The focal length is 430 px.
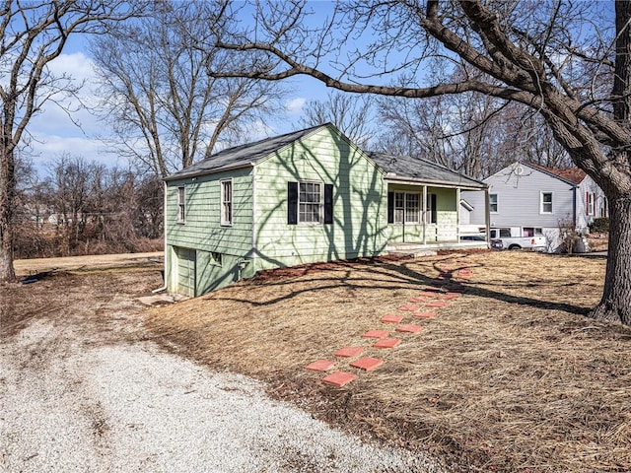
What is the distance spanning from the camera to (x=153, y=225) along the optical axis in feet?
105

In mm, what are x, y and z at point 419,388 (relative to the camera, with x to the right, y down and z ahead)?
(981, 1437, 4031)

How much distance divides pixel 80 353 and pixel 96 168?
2742 cm

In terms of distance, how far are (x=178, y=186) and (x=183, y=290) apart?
378cm

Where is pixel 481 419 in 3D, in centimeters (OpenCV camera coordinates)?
(132, 145, 338)

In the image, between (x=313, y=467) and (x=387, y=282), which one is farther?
(x=387, y=282)

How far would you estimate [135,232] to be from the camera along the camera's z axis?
30125mm

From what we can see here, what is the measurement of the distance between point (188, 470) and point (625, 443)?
299cm

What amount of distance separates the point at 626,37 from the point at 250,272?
28.8ft

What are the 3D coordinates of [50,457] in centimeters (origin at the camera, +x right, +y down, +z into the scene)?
(-203, 170, 328)

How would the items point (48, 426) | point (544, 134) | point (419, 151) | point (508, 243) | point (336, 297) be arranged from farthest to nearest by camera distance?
1. point (419, 151)
2. point (508, 243)
3. point (336, 297)
4. point (544, 134)
5. point (48, 426)

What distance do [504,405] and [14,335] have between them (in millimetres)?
8909

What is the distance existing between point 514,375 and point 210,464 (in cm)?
284

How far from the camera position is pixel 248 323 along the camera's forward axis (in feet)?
23.7

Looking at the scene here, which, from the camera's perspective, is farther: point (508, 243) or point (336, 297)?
point (508, 243)

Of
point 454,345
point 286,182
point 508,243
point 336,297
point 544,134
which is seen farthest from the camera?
point 508,243

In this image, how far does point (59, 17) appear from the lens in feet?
44.3

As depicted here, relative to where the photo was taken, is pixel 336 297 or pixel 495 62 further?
pixel 336 297

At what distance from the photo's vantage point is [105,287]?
1543cm

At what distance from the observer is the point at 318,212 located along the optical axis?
12.5 m

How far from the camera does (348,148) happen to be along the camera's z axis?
522 inches

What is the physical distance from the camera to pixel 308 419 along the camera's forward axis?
12.2 ft

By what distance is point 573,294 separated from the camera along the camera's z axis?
7.06 meters
